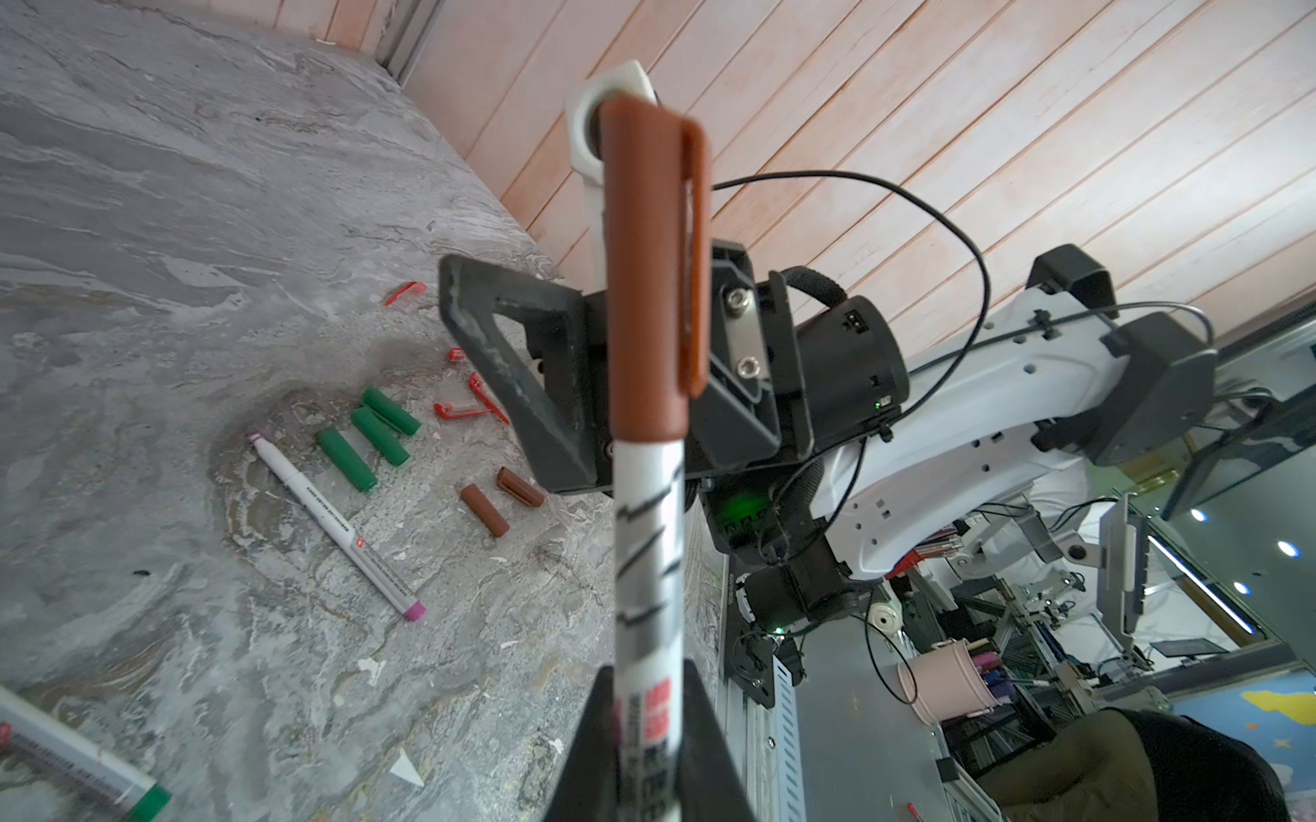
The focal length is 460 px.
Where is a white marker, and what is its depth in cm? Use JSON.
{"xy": [395, 589], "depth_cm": 25.8}
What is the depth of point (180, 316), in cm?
25.7
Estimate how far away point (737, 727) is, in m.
0.42
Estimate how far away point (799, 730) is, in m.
0.48
